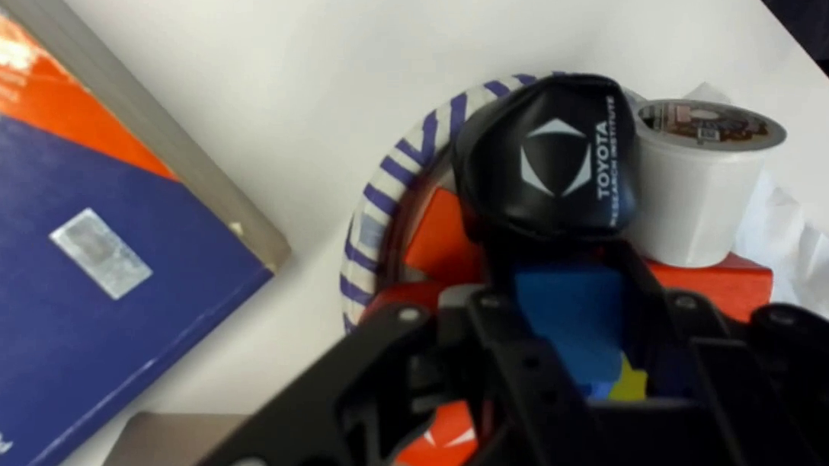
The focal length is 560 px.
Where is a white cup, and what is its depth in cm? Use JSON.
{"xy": [707, 141], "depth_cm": 16.8}
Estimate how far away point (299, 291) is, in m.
0.229
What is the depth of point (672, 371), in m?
0.112
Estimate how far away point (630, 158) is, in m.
0.148
